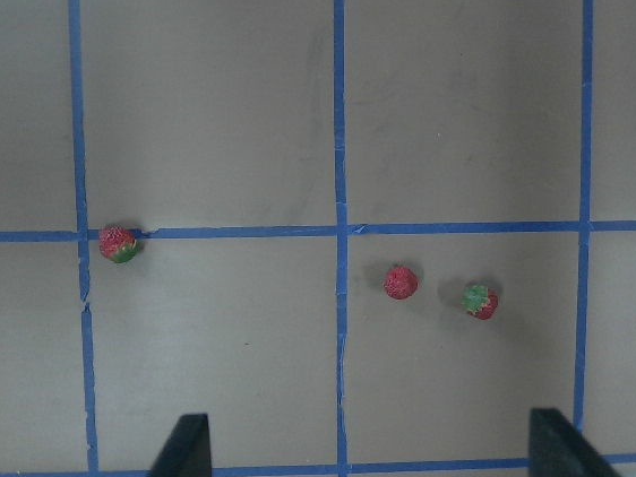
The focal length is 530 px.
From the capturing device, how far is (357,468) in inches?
20.52

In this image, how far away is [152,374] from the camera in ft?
1.67

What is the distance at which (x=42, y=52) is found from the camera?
1.577 ft

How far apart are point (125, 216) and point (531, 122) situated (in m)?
0.39

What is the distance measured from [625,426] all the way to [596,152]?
277mm

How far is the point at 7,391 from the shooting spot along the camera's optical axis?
1.661 feet

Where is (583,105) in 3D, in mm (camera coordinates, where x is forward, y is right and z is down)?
(495, 253, -127)

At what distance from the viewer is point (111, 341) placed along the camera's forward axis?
50.5cm

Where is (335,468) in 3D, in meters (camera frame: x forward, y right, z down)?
(0.521, 0.017, 0.228)

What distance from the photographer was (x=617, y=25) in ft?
1.60

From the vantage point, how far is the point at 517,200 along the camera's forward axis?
50.2 centimetres

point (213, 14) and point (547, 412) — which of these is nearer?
point (547, 412)

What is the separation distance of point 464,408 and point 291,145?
30.8 cm

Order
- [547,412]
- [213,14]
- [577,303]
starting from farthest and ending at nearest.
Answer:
[577,303], [213,14], [547,412]

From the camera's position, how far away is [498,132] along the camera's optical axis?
19.52 inches

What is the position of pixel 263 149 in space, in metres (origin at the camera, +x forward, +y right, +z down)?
(0.493, -0.051, -0.083)

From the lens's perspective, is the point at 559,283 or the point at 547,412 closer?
the point at 547,412

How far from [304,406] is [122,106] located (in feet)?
1.09

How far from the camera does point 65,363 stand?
0.51 m

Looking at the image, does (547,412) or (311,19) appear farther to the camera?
(311,19)

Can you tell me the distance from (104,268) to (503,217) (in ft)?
1.25

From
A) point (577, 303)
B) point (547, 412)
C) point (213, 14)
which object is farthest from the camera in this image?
point (577, 303)

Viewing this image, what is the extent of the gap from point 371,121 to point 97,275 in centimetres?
29.6
